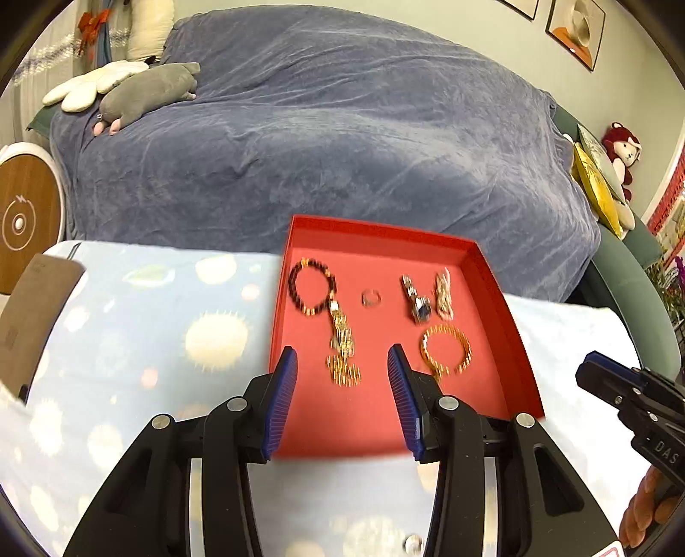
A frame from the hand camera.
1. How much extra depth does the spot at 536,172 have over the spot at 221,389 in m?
The gap is 0.613 m.
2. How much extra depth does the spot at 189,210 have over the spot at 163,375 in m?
The gap is 0.463 m.
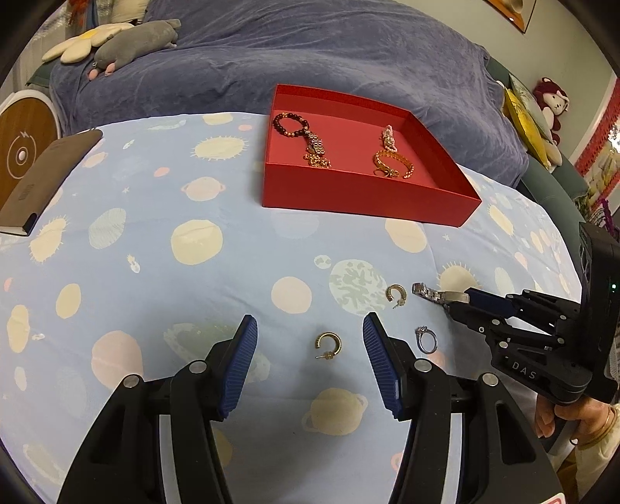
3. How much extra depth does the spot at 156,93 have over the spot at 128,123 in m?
The gap is 0.257 m.
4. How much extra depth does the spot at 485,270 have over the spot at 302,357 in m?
The gap is 0.086 m.
